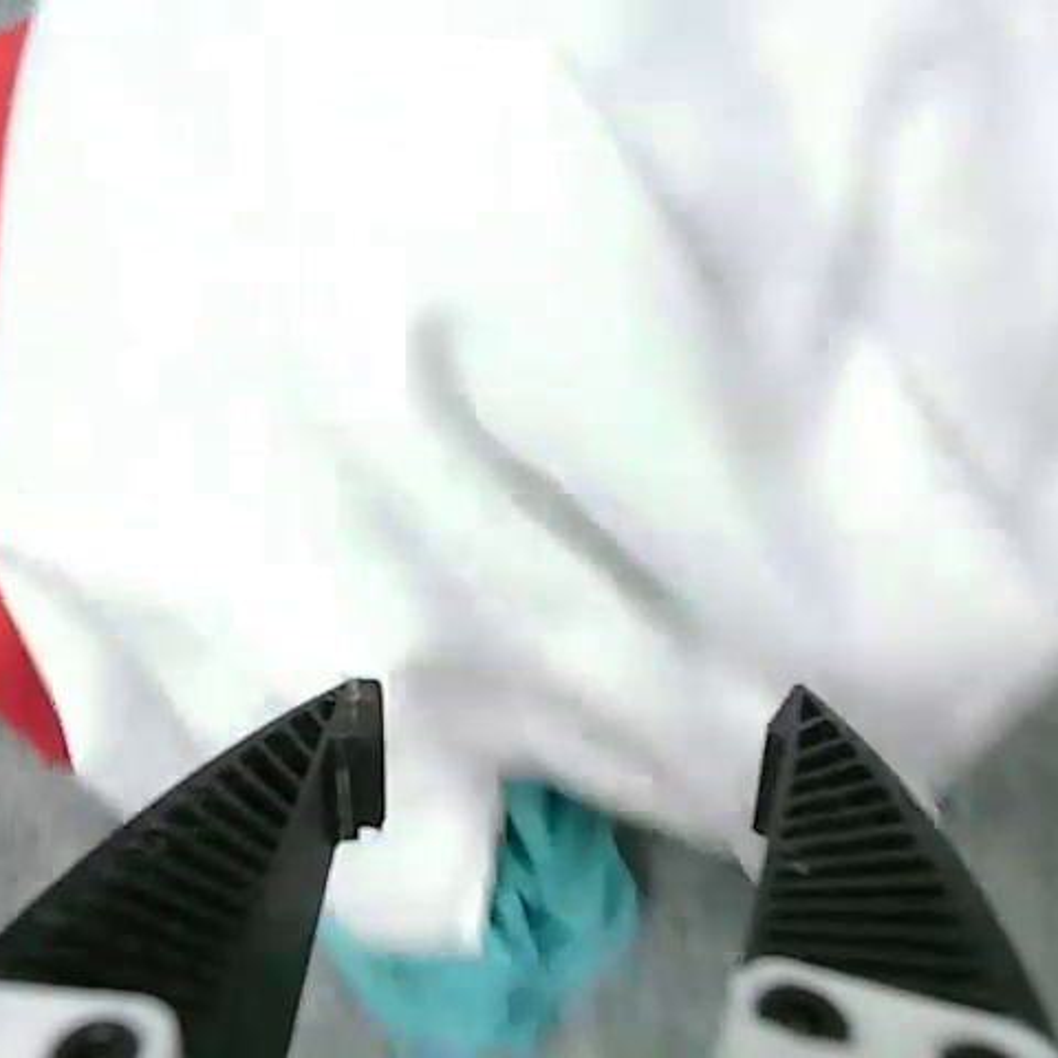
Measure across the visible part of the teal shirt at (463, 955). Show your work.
Physical span ≈ 5.4 cm
Edges: (380, 1019), (617, 839)
Span in the image = √((617 - 380)² + (1019 - 839)²) = 298 px
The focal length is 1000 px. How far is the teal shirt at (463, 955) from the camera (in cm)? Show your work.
Distance from the camera = focal length · physical span / span in the image = 1000 · 5.4 / 298 = 18.1 cm
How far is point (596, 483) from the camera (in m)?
0.182
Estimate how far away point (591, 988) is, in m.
0.192
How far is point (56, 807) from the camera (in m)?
0.200
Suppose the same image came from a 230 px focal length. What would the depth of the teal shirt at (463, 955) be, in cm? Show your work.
Distance from the camera = focal length · physical span / span in the image = 230 · 5.4 / 298 = 4.2 cm
